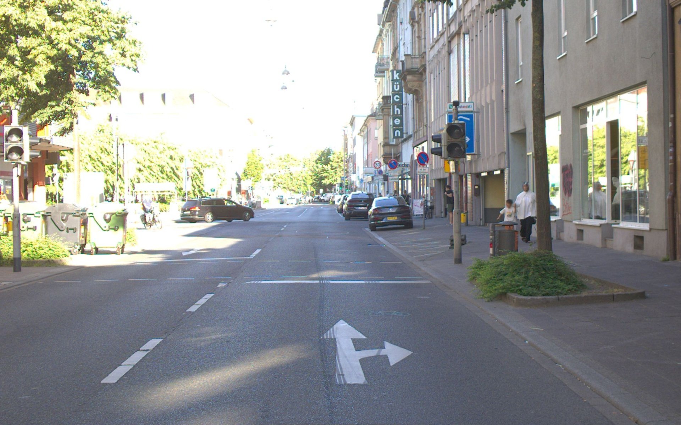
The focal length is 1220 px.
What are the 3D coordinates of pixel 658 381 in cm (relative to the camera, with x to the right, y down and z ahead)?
(251, 135, 951)

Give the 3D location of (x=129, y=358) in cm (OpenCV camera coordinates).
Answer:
(-192, 138, 1117)

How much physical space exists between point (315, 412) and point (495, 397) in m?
1.48

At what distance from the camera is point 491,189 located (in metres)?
49.9

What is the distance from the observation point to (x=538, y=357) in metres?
11.3

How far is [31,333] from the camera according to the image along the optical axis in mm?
13494

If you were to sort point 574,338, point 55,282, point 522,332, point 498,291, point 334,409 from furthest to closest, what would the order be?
point 55,282
point 498,291
point 522,332
point 574,338
point 334,409

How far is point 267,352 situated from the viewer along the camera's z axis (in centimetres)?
1146

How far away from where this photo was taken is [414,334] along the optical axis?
1311 cm

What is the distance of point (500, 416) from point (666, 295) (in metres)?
8.52

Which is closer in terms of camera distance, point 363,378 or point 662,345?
point 363,378

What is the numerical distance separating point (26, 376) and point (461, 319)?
603 centimetres

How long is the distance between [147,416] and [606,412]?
10.5ft

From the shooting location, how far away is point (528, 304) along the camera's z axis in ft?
50.1

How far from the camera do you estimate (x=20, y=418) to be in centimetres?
816

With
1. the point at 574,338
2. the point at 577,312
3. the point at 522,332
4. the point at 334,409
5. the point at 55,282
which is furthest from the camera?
the point at 55,282

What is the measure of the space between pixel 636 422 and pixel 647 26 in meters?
16.4

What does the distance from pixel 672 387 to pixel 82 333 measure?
6.76 meters

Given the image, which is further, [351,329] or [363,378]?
[351,329]

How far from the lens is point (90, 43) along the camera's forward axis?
37529 mm

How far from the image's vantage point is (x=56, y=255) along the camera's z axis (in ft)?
91.7

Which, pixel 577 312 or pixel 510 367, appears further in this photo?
pixel 577 312

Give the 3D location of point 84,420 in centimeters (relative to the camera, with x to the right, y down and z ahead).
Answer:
(-168, 140, 806)
